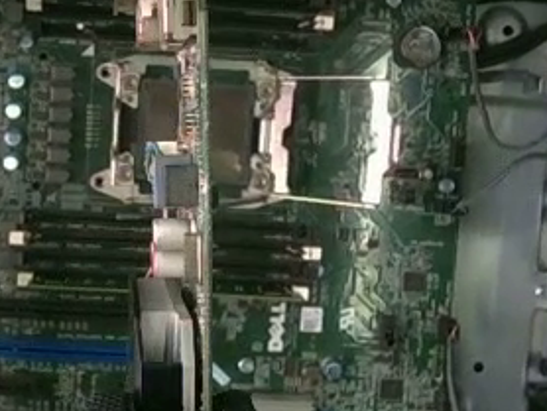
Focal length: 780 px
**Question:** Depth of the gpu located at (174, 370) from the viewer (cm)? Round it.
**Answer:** 14 cm

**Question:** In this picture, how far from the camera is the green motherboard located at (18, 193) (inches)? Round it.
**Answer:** 15 in

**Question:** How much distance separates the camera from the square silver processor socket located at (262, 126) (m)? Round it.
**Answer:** 0.40 m

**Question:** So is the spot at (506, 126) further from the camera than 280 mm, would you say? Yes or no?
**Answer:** Yes

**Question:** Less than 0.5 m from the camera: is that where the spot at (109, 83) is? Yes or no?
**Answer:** Yes

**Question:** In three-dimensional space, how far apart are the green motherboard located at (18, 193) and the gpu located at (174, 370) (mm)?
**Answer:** 267 mm

